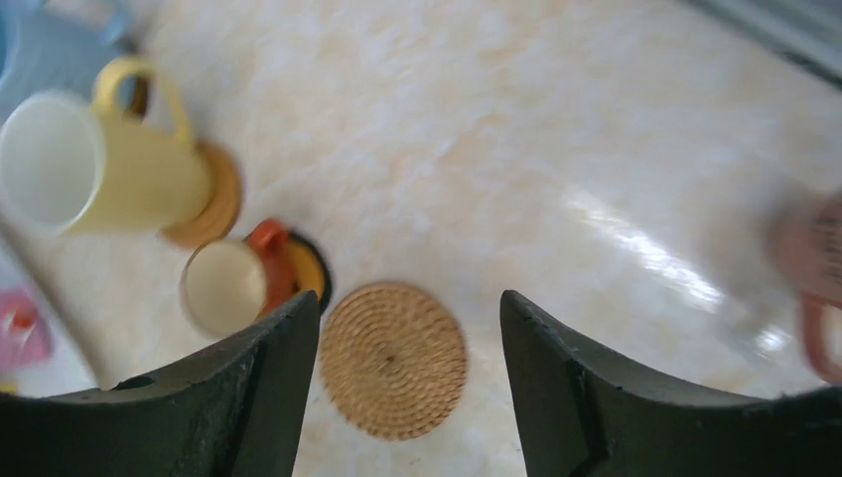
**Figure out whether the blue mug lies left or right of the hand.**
left

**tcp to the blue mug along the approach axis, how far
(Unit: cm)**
21

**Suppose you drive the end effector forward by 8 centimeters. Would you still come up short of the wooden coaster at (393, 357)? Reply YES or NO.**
NO

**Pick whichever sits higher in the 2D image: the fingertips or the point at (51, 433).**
the fingertips

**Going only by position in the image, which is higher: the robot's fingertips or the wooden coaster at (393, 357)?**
the robot's fingertips

